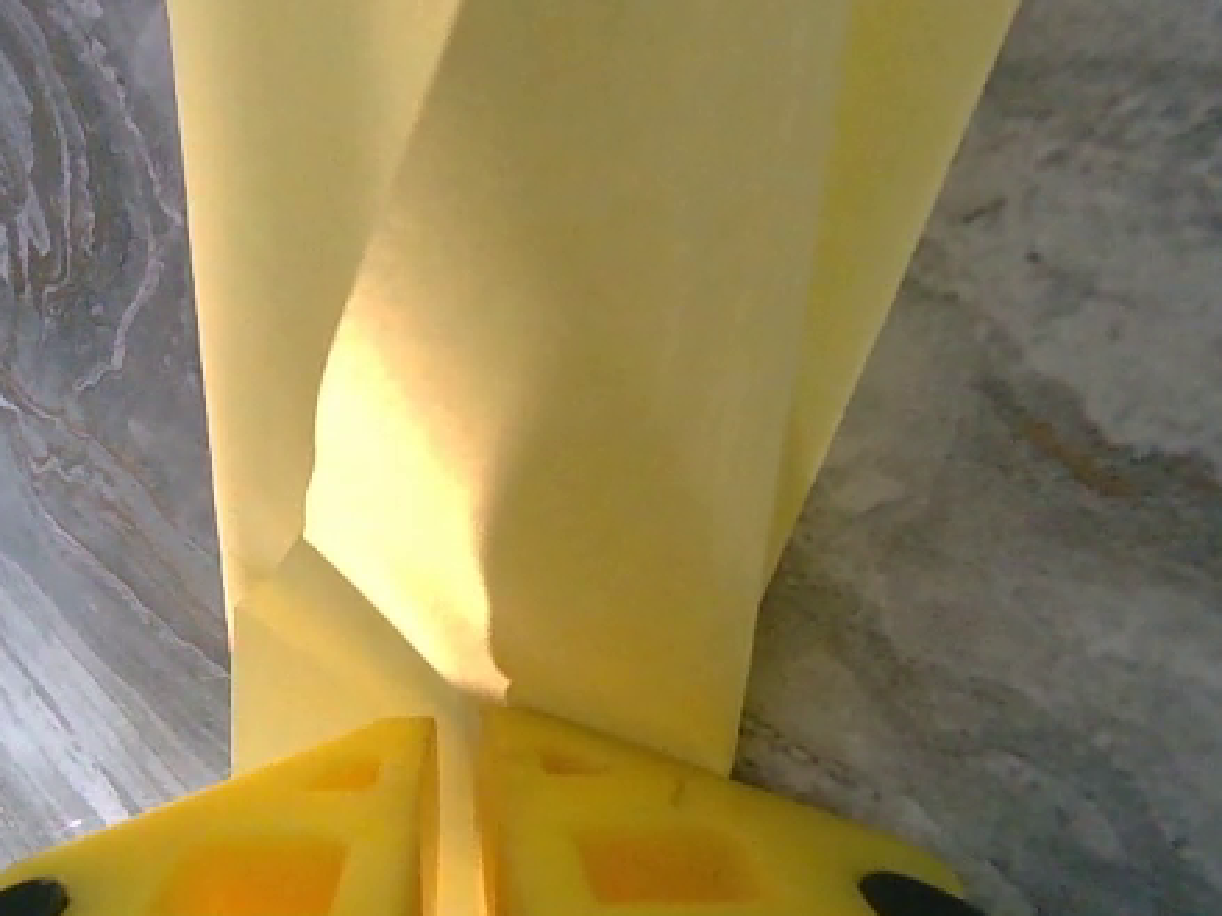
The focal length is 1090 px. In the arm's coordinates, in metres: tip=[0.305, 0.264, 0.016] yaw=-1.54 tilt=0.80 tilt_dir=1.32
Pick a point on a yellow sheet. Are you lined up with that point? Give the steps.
Yellow sheet: at (572, 148)
Going straight down, the gripper lands at: (475, 758)
Offset right in the picture ~ 0.011 m
Offset up in the picture ~ 0.053 m
Picture right, in the arm's axes = (cos(yaw), sin(yaw)) = (cos(-1.54), sin(-1.54)) = (0.031, -1.000)
Picture up, in the arm's axes = (-sin(yaw), cos(yaw)) = (1.000, 0.031)
Move = offset right * picture right + offset up * picture up = 0.011 * (0.031, -1.000) + 0.053 * (1.000, 0.031) = (0.053, -0.009) m
New position = tip + move = (0.305, 0.264) + (0.053, -0.009) = (0.358, 0.255) m
Distance to move = sqrt(0.053**2 + (-0.009)**2) = 0.054 m
Lined up (within 0.02 m)? 0.054 >= 0.02, so no
